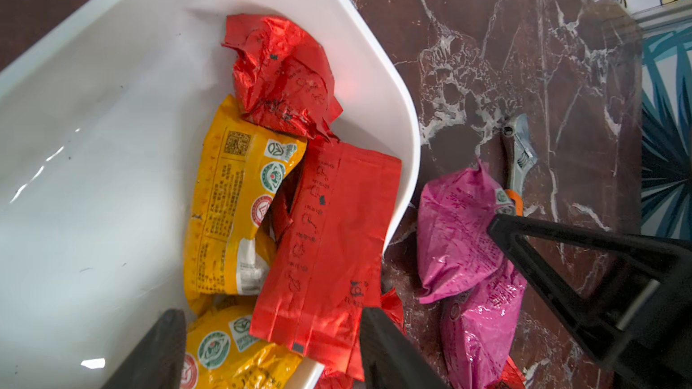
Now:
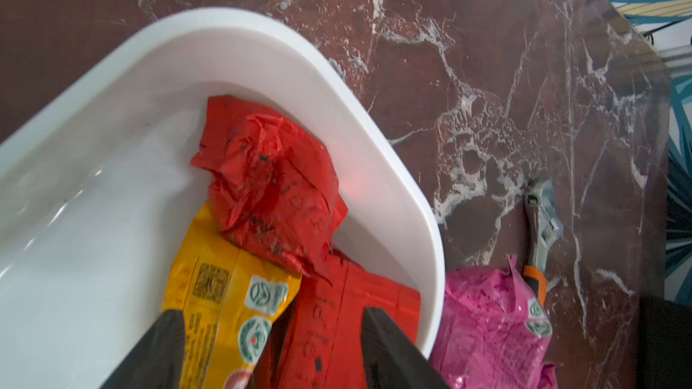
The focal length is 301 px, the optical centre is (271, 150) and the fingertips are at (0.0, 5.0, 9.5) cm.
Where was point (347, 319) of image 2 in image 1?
[343, 176]
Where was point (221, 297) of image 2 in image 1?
[246, 151]
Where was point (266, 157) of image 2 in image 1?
[275, 56]
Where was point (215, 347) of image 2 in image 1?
[243, 185]
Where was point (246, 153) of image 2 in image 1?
[261, 45]
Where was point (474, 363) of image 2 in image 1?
[454, 246]
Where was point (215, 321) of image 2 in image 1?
[242, 168]
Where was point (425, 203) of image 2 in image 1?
[406, 92]
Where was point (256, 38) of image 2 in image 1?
out of view
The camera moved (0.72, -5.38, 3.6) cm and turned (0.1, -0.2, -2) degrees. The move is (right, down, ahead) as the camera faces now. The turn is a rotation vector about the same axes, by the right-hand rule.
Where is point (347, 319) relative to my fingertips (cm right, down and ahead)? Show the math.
In image 1: (343, 176)
Lens distortion: small
Corrected for the turn = (343, 176) rotated by (-0.1, 0.2, 2) degrees = (343, 179)
Parallax in y = 179 - 319 = -140 px
Pixels from centre = 179 - 150 = 29 px
Depth = (focal length * move down - pixels from centre * move ahead) / parallax = (301 * (-5.38) - 29 * 3.6) / (-140) = (-1619.38 - 104.4) / (-140) = -1723.78 / (-140) = 12.3 cm
Right of the camera ~ 3.1 cm
Down from the camera ~ 6.5 cm
From the fingertips = (right, down, depth) - fingertips = (3.1, 6.5, 12.3) - (0.0, 5.0, 9.5) = (3.1, 1.5, 2.8) cm
Is that point where the fingertips would close? no
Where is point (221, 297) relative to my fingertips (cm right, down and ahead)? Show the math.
In image 1: (246, 151)
Lens distortion: small
Corrected for the turn = (246, 151) rotated by (-0.1, 0.2, 2) degrees = (247, 151)
Parallax in y = 151 - 297 = -146 px
Pixels from centre = 151 - 150 = 1 px
Depth = (focal length * move down - pixels from centre * move ahead) / parallax = (301 * (-5.38) - 1 * 3.6) / (-146) = (-1619.38 - 3.6) / (-146) = -1622.98 / (-146) = 11.1 cm
Right of the camera ~ -1.9 cm
Down from the camera ~ 5.1 cm
From the fingertips = (right, down, depth) - fingertips = (-1.9, 5.1, 11.1) - (0.0, 5.0, 9.5) = (-1.9, 0.1, 1.6) cm
Is that point where the fingertips would close? maybe
